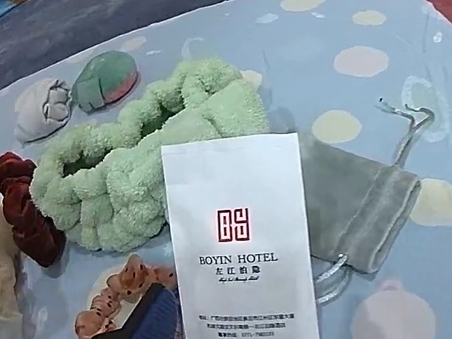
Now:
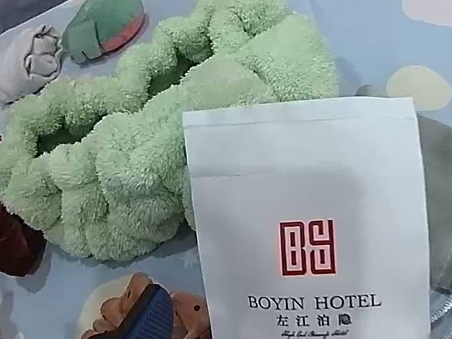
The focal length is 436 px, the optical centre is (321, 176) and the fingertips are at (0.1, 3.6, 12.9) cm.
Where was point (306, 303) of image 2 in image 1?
[233, 259]
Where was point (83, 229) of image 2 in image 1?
[96, 228]
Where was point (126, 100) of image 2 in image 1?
[126, 139]
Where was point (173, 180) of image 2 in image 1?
[156, 191]
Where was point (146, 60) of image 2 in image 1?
[139, 111]
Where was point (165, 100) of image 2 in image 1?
[152, 139]
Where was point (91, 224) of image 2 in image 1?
[101, 224]
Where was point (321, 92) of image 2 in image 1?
[252, 132]
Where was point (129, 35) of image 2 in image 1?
[125, 89]
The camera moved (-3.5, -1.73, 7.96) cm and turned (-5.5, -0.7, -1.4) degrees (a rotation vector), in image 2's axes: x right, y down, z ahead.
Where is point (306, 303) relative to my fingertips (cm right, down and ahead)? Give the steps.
In image 1: (233, 259)
Lens distortion: small
Corrected for the turn = (233, 259) rotated by (5.5, 0.7, 1.4) degrees = (238, 214)
Parallax in y = 214 - 303 = -89 px
Pixels from centre = 214 - 176 = 38 px
Depth = (focal length · move down - pixels from centre · move ahead) / parallax = (436 · (-1.73) - 38 · 7.96) / (-89) = (-754.28 - 302.48) / (-89) = -1056.76 / (-89) = 11.9 cm
Right of the camera = (x - centre x) · depth / focal length = (306 - 321) · 11.9 / 436 = -0.4 cm
Down from the camera = (y - centre y) · depth / focal length = (303 - 176) · 11.9 / 436 = 3.5 cm
From the fingertips = (right, down, depth) - fingertips = (-0.4, 3.5, 11.9) - (0.1, 3.6, 12.9) = (-0.5, -0.1, -1.0) cm
If I closed now, would that point be between the fingertips? yes
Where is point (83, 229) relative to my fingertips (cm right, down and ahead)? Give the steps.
In image 1: (96, 228)
Lens distortion: large, but it has little effect on this depth
Corrected for the turn = (96, 228) rotated by (5.5, 0.7, 1.4) degrees = (103, 180)
Parallax in y = 180 - 229 = -49 px
Pixels from centre = 180 - 176 = 4 px
Depth = (focal length · move down - pixels from centre · move ahead) / parallax = (436 · (-1.73) - 4 · 7.96) / (-49) = (-754.28 - 31.84) / (-49) = -786.12 / (-49) = 16.0 cm
Right of the camera ≈ -9.8 cm
Down from the camera ≈ 2.2 cm
From the fingertips = (right, down, depth) - fingertips = (-9.8, 2.2, 16.0) - (0.1, 3.6, 12.9) = (-9.9, -1.4, 3.1) cm
If I closed now, would that point be between the fingertips? no
